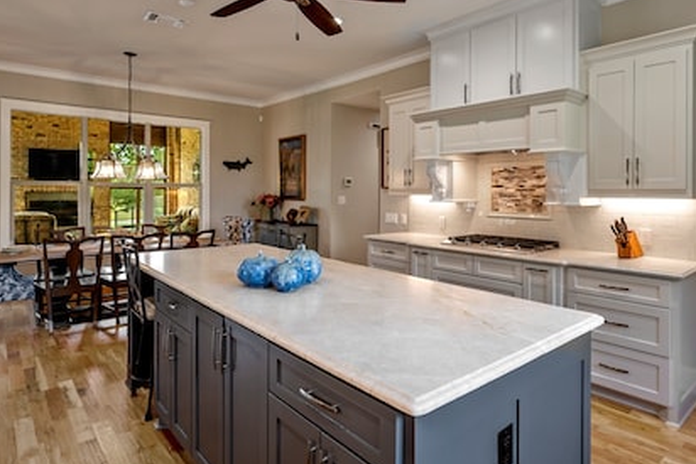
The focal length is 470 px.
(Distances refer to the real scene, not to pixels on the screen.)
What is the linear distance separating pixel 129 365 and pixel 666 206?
3798mm

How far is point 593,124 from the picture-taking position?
309 cm

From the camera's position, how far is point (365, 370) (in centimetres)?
120

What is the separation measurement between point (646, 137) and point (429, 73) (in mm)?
2321

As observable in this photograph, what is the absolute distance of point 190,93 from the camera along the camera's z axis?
23.8 feet

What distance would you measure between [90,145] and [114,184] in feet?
1.95

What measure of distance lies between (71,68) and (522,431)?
669 cm

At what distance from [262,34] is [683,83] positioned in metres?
3.62

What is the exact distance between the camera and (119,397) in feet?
11.1

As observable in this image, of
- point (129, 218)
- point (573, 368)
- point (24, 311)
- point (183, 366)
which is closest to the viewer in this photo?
point (573, 368)

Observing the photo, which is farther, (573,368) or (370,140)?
(370,140)

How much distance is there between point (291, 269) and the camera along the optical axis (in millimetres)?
2129

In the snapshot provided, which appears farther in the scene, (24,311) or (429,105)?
(24,311)

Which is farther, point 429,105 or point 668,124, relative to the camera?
point 429,105

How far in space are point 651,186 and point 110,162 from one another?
5.07m

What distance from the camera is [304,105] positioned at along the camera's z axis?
6795mm

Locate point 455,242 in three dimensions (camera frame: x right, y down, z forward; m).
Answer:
(0.95, 0.08, 3.96)

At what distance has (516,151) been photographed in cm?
350

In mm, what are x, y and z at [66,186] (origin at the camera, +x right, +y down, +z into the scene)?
(-3627, -640, 6706)

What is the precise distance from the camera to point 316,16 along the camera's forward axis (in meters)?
2.61

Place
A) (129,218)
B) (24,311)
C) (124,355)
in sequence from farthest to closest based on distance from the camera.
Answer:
(129,218) → (24,311) → (124,355)

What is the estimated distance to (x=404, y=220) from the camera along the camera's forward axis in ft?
17.2

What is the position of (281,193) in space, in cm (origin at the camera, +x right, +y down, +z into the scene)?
(-98, -64, 748)
